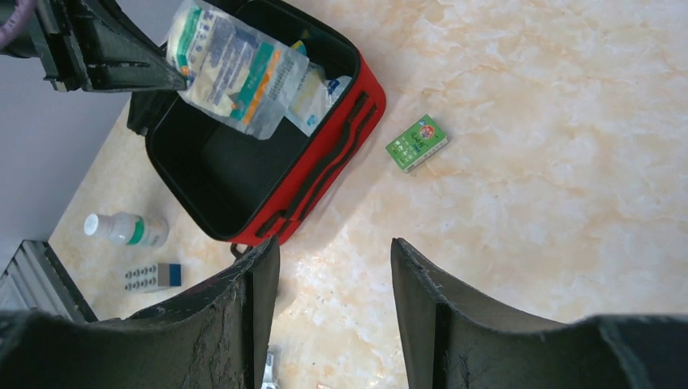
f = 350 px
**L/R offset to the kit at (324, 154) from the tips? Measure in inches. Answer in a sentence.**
The left-right offset of the kit at (324, 154) with respect to the end effector is 0.6 inches to the left.

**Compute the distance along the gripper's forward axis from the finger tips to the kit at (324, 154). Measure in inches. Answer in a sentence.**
The along-axis distance from the fingertips to the kit at (324, 154) works out to 7.6 inches.

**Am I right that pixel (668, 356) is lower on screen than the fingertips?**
Yes.

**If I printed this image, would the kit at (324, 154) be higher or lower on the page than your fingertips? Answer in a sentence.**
In the image, the kit at (324, 154) appears higher than the fingertips.

